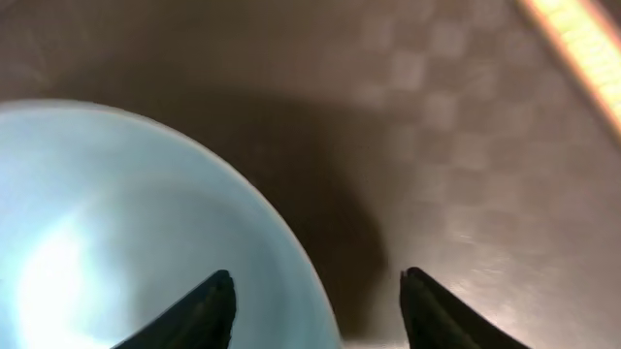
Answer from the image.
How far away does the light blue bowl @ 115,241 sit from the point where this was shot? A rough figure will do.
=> Maybe 11 centimeters.
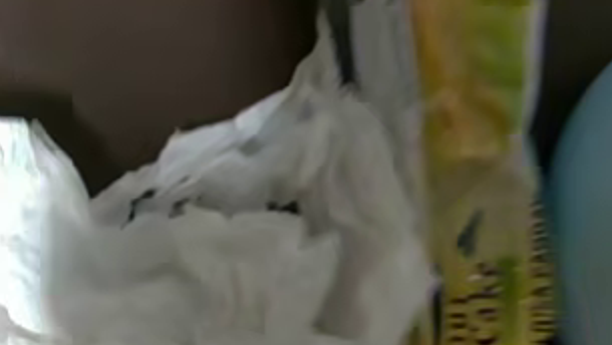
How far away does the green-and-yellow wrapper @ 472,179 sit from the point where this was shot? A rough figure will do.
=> Maybe 12 centimeters.
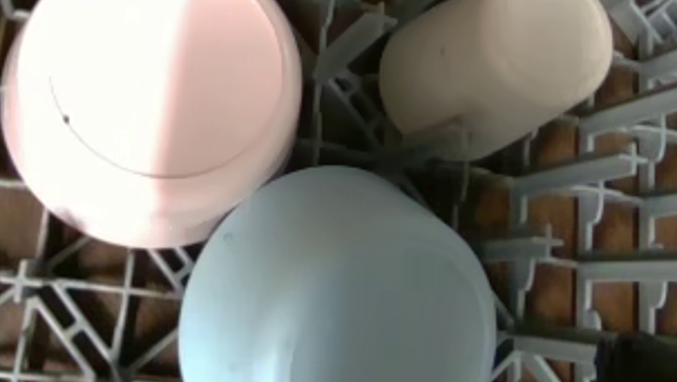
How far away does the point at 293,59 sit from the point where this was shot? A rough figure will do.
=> Maybe 26 centimeters.
